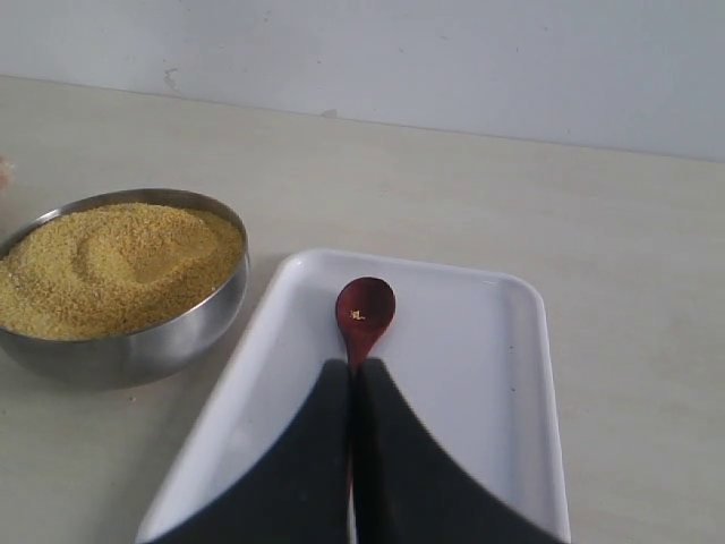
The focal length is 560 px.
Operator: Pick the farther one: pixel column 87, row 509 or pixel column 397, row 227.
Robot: Pixel column 397, row 227 is more distant.
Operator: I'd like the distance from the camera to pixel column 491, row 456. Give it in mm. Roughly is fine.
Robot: About 308 millimeters.
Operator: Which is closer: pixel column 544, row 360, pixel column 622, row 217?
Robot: Pixel column 544, row 360 is closest.
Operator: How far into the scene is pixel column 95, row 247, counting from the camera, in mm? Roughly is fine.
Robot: Its depth is about 358 millimeters.
